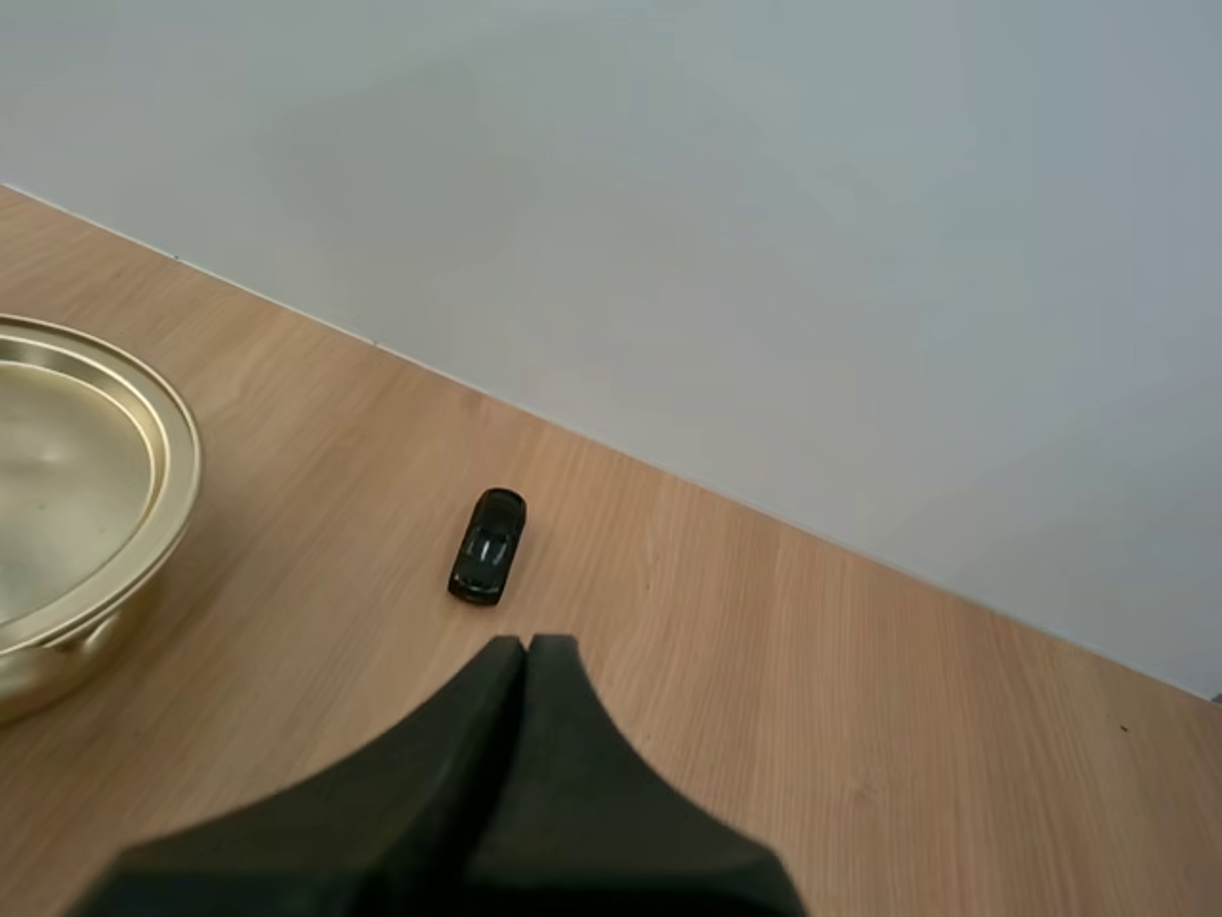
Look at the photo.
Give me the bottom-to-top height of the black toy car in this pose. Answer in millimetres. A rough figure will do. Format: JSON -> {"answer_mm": 20}
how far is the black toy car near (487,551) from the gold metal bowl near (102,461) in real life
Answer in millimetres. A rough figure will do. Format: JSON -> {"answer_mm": 167}
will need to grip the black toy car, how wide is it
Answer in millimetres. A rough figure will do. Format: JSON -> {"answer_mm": 27}
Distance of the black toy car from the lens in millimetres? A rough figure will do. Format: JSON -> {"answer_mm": 372}
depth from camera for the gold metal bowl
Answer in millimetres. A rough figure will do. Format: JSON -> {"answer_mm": 278}
